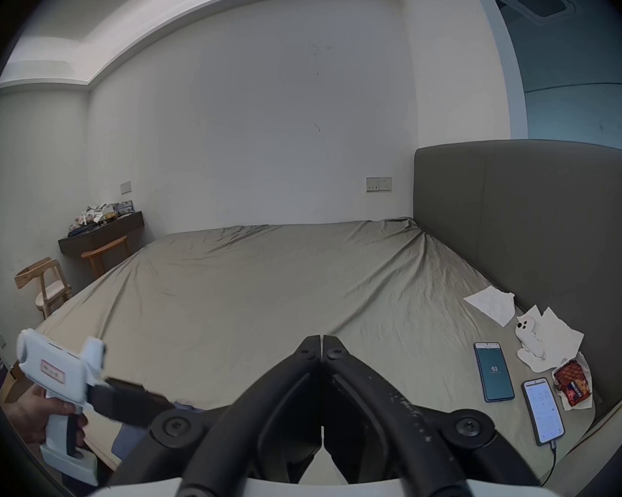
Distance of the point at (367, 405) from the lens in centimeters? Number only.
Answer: 5.6
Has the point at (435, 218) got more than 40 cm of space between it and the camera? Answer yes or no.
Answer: Yes.
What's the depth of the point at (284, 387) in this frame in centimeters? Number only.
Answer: 6.6
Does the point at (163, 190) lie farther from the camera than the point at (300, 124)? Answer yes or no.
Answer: Yes.
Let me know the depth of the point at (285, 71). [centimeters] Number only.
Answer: 107.2
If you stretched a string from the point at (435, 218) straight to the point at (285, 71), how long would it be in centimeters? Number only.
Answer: 132.4
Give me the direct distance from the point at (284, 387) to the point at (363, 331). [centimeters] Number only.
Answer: 46.7
